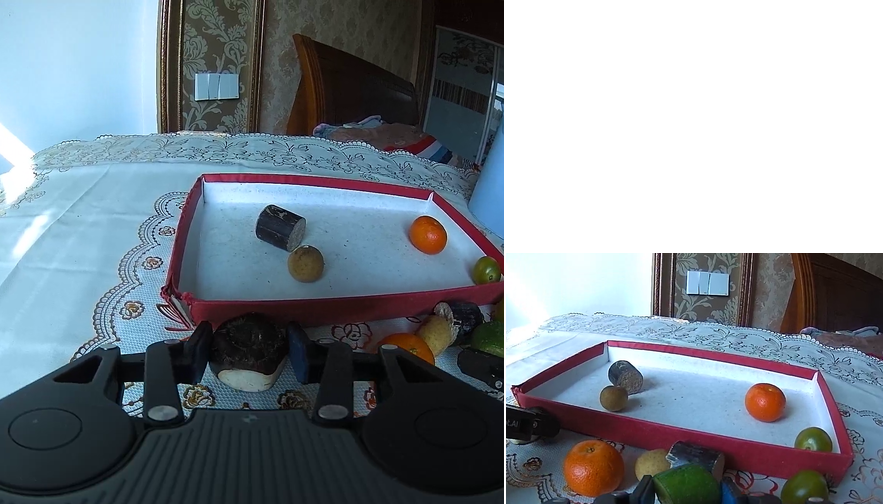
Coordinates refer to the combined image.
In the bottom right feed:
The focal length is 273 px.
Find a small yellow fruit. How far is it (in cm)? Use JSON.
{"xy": [651, 463], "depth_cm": 18.7}
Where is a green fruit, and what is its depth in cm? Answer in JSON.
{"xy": [804, 487], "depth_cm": 16.3}
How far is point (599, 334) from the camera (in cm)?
55.8
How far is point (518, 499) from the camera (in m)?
0.171
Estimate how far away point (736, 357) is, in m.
0.357
